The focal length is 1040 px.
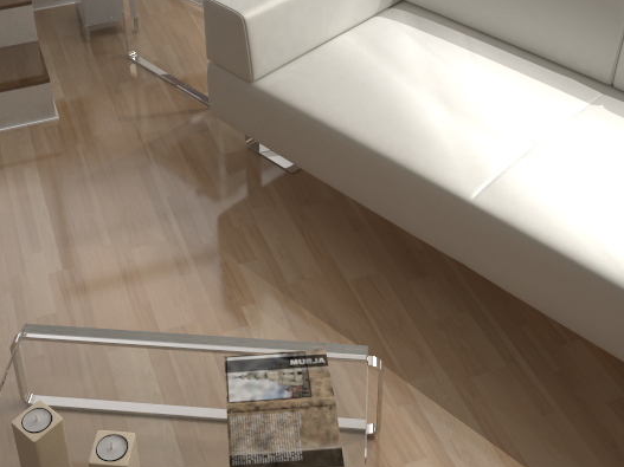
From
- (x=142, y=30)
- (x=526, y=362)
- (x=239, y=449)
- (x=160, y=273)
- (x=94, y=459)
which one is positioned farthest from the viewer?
(x=142, y=30)

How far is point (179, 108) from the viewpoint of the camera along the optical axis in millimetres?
3297

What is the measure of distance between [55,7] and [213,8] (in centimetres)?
136

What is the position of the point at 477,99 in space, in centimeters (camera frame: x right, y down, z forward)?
(42, -33, 262)

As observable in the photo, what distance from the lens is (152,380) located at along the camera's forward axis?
215 cm

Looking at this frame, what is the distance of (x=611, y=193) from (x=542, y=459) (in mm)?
580

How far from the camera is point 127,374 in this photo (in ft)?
7.07

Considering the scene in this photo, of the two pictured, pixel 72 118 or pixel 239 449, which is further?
pixel 72 118

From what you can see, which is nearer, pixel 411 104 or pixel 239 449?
pixel 239 449

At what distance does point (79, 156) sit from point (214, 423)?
1.29m

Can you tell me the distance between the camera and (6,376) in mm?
2147

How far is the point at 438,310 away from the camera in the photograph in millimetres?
2646

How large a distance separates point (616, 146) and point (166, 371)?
116cm

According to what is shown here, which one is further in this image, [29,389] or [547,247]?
[547,247]

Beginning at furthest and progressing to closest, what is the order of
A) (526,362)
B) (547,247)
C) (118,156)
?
1. (118,156)
2. (526,362)
3. (547,247)

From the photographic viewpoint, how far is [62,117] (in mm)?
3256

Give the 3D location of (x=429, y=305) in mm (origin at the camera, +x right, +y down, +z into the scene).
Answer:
(286, 170, 2657)

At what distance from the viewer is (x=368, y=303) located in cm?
266

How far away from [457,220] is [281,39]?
70 centimetres

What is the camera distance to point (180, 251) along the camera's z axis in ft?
9.17

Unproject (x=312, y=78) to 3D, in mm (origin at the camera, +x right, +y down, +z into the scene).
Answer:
(2, -404, 2714)

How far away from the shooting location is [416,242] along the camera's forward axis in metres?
2.83

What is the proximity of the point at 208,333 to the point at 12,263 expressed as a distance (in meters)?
0.59
